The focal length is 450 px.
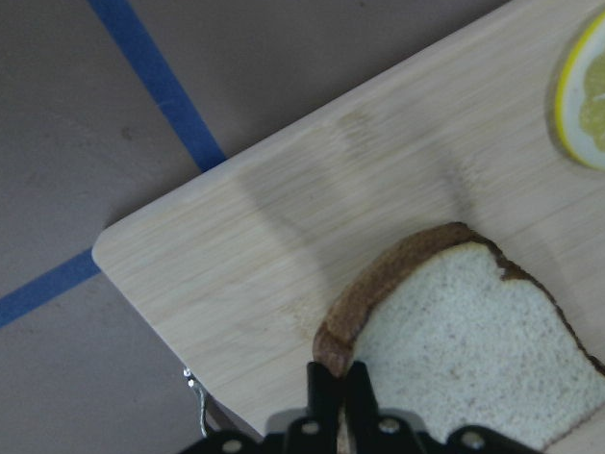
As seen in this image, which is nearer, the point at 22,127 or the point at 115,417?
the point at 22,127

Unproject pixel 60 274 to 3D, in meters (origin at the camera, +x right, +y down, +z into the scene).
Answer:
(-0.089, 0.017, 0.163)

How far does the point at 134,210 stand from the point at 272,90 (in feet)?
0.21

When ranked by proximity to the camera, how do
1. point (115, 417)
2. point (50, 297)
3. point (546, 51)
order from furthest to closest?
point (115, 417) > point (50, 297) > point (546, 51)

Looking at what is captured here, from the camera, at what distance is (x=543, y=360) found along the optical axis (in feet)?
0.56

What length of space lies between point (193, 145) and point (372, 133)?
0.195ft

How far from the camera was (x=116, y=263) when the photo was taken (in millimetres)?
149

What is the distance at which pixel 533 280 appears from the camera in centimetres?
16.4

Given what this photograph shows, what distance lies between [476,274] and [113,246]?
0.402ft

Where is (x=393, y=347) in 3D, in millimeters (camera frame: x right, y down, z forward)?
(32, 43, 158)

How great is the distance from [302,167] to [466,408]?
114mm

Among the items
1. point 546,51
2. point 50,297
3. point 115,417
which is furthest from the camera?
point 115,417

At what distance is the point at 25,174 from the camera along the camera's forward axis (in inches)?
5.78

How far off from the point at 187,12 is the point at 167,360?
0.13m

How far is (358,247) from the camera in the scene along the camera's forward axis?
15.8 centimetres

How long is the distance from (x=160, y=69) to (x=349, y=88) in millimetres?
61

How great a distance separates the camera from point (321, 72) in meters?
0.15

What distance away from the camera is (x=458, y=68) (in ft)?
0.45

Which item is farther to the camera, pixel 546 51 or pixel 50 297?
pixel 50 297

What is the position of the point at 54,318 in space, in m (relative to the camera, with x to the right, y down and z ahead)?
(-0.095, 0.035, 0.171)

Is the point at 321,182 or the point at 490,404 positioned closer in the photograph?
the point at 321,182

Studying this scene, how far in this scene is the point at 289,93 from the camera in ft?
0.49

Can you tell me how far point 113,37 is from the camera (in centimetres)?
13.4
